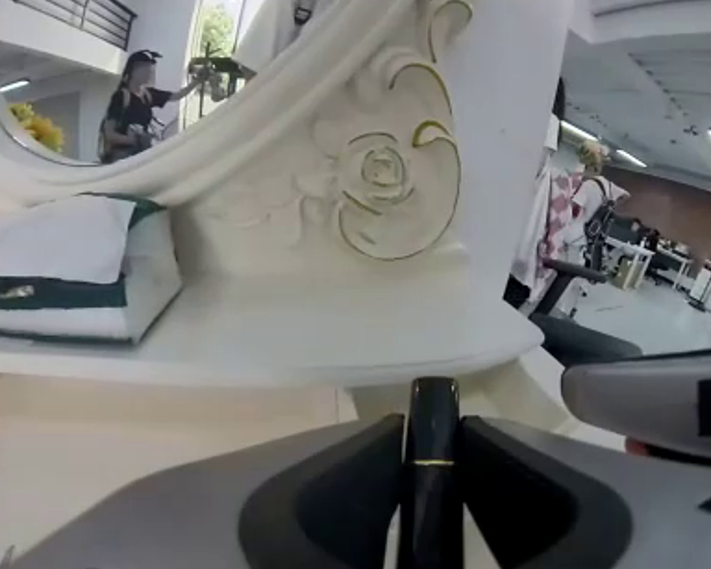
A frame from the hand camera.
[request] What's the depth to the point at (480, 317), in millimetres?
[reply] 215 millimeters
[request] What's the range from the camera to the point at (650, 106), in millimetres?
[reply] 1893 millimeters
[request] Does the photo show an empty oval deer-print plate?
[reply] No
